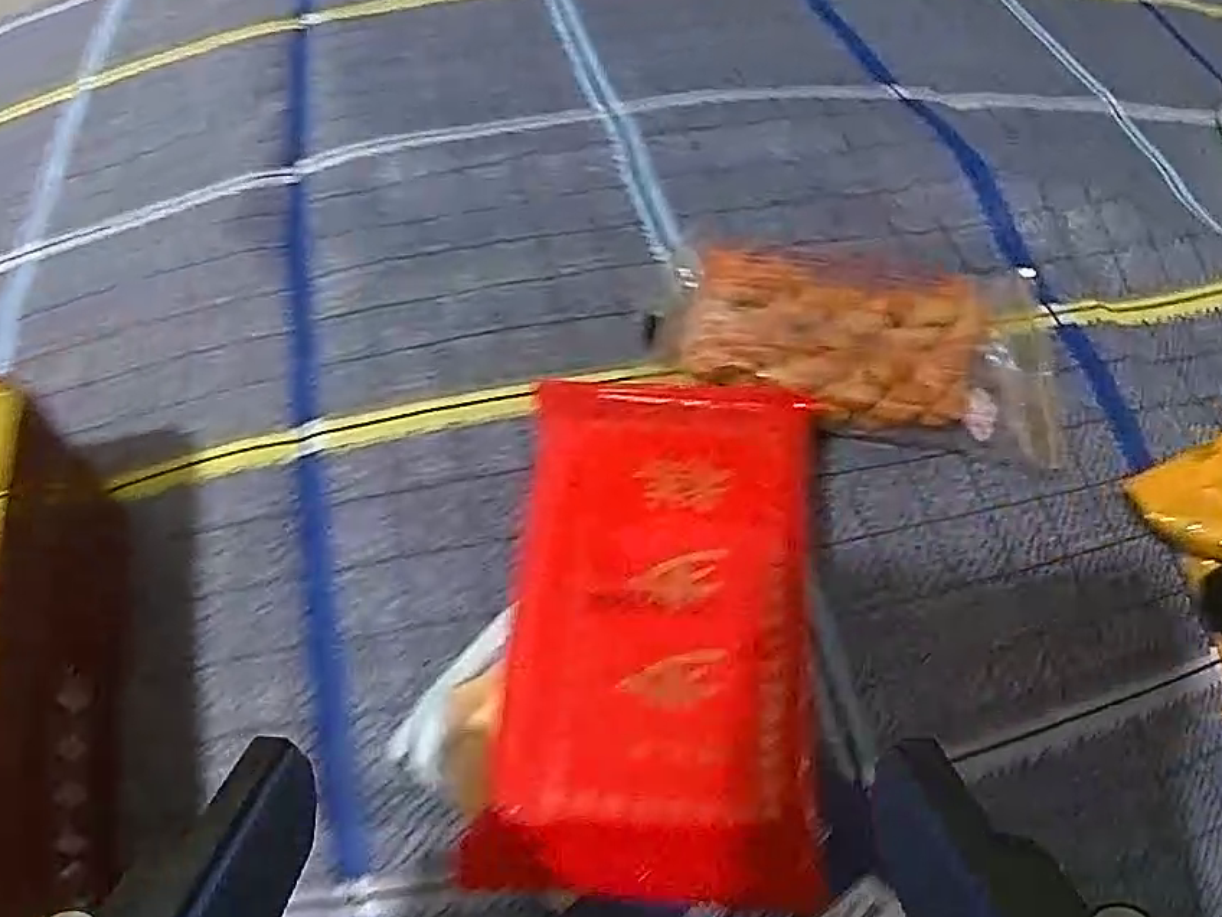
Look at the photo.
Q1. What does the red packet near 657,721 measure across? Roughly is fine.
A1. Around 5 cm, I'd say.

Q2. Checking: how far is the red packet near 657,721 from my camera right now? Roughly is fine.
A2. The depth is 15 cm.

